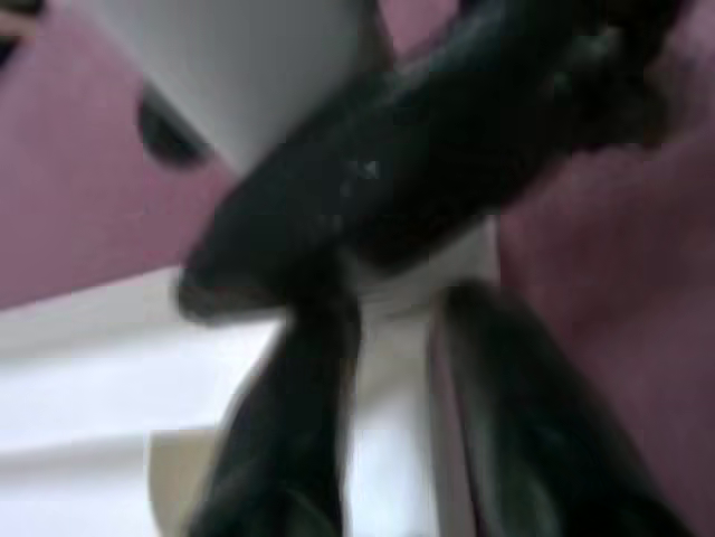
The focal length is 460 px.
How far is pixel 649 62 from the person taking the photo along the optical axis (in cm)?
8.4

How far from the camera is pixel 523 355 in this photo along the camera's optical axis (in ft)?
0.219

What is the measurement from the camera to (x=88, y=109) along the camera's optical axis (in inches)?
13.90

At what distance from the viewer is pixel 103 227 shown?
277 millimetres

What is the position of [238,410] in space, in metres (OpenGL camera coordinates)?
(-0.018, -0.021, -0.065)

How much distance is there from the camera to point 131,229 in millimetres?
264

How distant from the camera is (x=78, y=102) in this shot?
1.197ft

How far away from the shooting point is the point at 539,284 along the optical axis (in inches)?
6.05

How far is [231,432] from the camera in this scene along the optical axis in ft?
0.203

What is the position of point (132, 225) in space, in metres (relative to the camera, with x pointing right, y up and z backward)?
(-0.135, 0.022, -0.266)

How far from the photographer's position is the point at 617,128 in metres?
0.085
